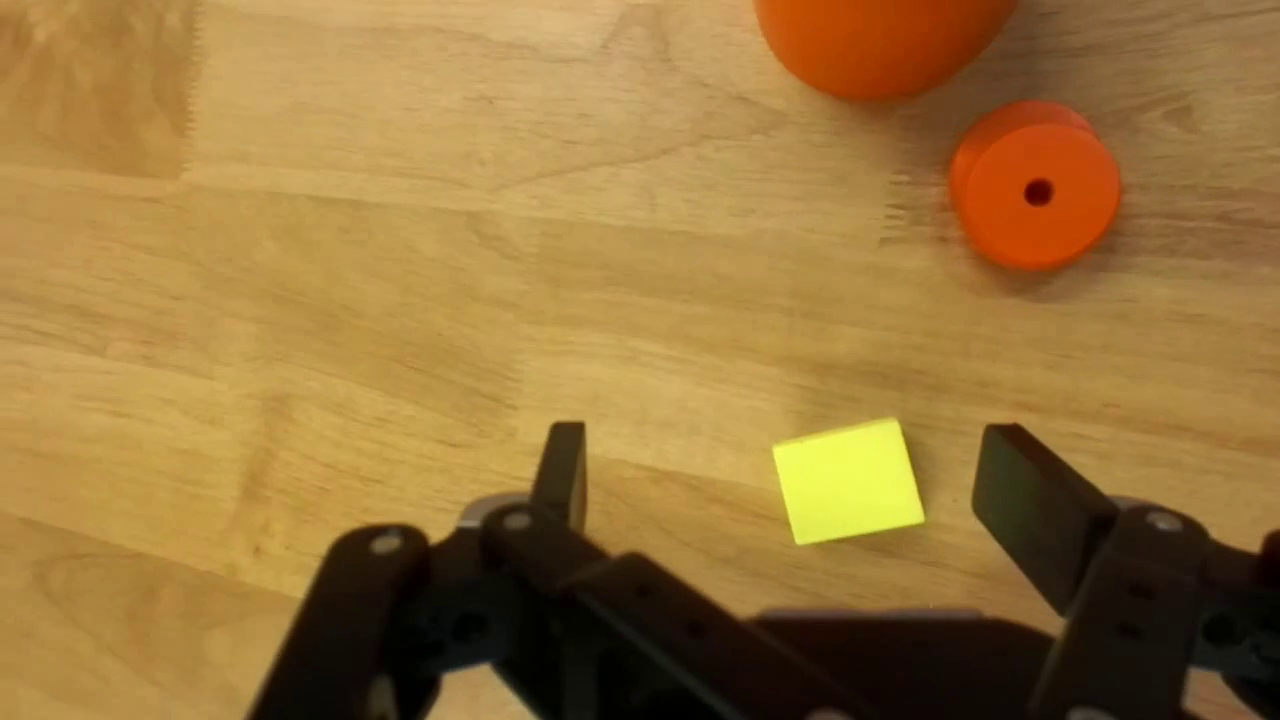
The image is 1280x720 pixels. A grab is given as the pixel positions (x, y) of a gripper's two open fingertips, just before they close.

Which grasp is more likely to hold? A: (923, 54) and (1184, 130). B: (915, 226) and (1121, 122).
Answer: B

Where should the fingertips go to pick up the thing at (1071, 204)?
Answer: [[910, 225], [1141, 156]]

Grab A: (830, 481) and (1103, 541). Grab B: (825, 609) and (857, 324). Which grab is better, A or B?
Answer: B

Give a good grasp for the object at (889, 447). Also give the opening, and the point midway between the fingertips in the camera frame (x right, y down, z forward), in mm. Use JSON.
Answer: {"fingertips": [[755, 490], [950, 448]], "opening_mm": 56, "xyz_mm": [60, 31, 212]}

